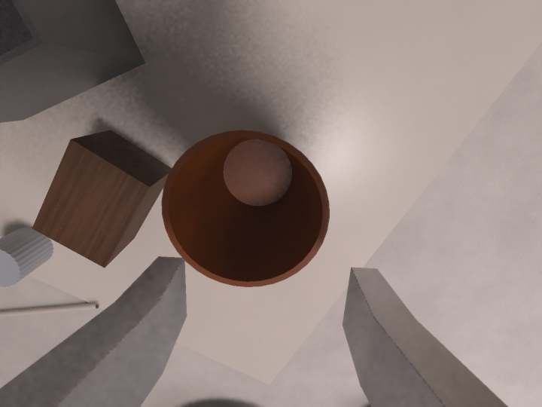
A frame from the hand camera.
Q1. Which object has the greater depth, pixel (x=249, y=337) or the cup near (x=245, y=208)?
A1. pixel (x=249, y=337)

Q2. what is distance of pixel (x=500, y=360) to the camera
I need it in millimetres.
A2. 252 millimetres

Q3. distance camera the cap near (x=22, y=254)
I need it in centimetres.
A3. 20.4 centimetres

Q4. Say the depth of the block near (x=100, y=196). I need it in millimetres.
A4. 171 millimetres

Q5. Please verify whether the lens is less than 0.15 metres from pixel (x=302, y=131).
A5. no

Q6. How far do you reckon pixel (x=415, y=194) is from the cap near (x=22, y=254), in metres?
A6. 0.263 metres

